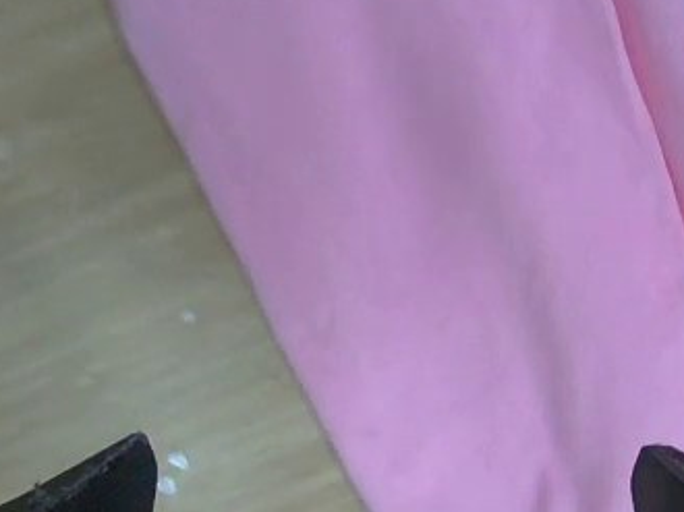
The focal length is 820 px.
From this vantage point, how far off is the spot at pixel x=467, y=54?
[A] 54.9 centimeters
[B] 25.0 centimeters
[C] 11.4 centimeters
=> B
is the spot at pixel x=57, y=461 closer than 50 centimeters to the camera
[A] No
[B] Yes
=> B
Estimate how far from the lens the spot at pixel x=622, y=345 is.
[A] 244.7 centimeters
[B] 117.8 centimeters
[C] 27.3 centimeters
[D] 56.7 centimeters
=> C
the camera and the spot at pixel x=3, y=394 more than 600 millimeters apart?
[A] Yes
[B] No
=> B
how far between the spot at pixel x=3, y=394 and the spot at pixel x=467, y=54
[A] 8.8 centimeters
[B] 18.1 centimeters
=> B
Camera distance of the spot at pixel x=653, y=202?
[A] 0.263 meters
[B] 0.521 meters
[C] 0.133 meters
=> A
